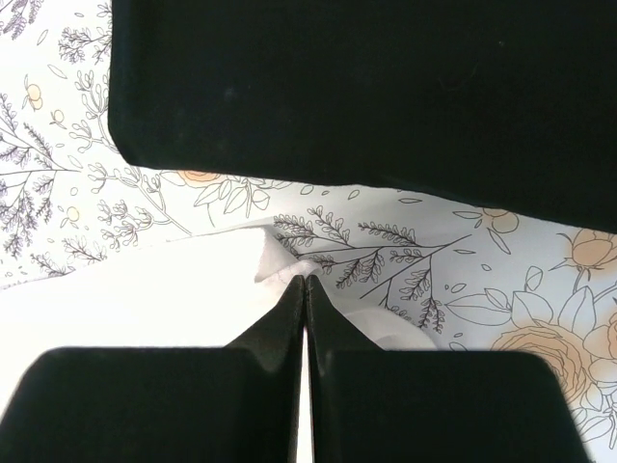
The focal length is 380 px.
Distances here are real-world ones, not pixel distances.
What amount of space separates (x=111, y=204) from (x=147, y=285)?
1.97 inches

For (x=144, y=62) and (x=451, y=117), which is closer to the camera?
(x=451, y=117)

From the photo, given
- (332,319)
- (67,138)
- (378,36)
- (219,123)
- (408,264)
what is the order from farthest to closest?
1. (67,138)
2. (408,264)
3. (219,123)
4. (378,36)
5. (332,319)

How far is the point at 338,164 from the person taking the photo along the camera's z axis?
12.5 centimetres

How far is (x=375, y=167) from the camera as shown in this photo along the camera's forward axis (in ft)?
0.398

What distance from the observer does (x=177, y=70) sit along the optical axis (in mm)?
141

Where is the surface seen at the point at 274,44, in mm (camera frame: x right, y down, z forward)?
(-12, -65, 129)

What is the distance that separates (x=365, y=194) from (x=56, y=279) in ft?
0.662

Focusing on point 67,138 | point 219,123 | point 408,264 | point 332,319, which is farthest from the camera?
point 67,138

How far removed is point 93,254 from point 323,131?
0.169 meters

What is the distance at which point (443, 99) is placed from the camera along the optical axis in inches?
4.42

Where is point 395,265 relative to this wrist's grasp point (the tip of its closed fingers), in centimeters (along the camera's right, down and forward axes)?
(3.9, -0.6, 1.7)

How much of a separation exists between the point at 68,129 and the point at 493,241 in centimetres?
22.1

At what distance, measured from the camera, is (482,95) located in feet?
0.359

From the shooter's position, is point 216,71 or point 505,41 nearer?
point 505,41

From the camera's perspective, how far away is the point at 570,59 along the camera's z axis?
0.341 feet

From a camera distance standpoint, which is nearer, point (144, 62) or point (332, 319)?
point (332, 319)

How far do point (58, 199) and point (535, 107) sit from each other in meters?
0.240

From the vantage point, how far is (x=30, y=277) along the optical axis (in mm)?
242

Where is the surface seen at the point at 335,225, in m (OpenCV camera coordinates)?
(0.012, -0.005, 0.170)

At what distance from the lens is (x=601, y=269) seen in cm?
14.1

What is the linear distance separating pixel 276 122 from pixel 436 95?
0.052 metres

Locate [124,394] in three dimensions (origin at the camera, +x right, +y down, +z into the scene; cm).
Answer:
(-1.6, 1.3, 3.2)

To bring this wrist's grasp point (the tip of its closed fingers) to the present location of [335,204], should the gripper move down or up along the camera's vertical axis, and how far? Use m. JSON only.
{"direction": "up", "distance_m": 0.033}

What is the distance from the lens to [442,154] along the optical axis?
115mm

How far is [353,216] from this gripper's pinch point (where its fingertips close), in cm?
3.9

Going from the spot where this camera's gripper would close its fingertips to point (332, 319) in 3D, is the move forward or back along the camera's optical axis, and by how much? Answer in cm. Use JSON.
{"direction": "back", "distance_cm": 5.2}
